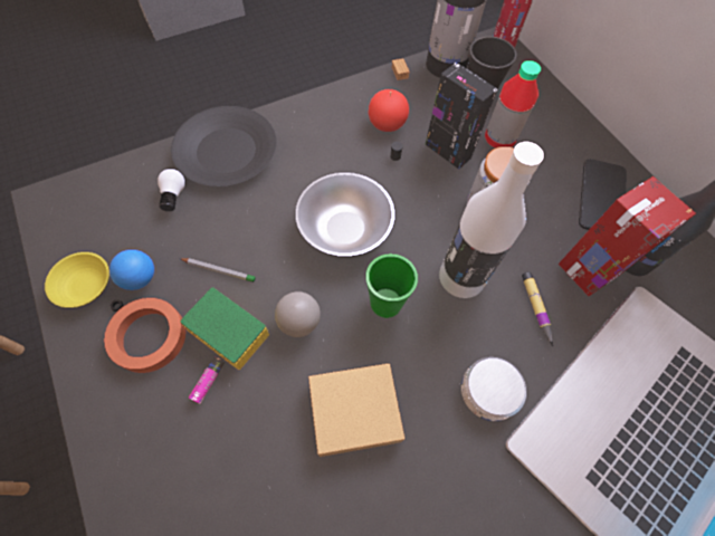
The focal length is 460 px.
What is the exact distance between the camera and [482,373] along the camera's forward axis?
643mm

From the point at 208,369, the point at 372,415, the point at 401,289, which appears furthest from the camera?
the point at 401,289

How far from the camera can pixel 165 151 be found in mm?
851

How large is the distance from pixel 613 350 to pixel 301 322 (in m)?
0.471

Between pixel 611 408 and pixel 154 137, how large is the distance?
1.650 metres

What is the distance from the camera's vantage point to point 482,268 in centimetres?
63.8

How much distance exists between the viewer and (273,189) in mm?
818

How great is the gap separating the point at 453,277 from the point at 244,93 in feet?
4.667

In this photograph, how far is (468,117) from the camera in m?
0.747

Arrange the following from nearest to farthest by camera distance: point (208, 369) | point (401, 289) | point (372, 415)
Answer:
point (372, 415) < point (208, 369) < point (401, 289)

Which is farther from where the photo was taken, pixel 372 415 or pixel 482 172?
pixel 482 172

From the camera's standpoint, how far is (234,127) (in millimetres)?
875

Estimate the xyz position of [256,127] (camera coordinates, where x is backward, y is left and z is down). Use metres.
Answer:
(-0.867, 0.192, -0.267)

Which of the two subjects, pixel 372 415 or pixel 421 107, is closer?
pixel 372 415

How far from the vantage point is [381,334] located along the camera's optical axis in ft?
2.302

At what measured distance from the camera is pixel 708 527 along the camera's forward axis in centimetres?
57.5

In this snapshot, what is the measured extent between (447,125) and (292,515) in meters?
0.650

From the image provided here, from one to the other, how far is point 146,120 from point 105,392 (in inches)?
53.38

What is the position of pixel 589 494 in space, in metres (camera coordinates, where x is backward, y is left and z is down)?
(-0.598, -0.304, 0.297)

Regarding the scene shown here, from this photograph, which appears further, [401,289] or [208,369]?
[401,289]

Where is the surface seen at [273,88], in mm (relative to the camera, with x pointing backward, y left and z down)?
(-1800, 333, -707)

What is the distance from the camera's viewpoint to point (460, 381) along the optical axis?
2.206 ft

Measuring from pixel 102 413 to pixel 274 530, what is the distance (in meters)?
0.289
